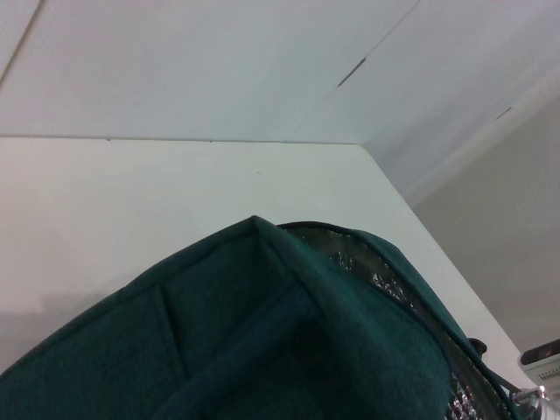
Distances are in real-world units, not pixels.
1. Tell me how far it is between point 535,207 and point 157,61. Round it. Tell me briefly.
I'd say 150 cm.
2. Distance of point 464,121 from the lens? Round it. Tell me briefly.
It's 114 cm away.
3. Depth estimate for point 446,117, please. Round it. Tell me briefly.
Roughly 104 cm.
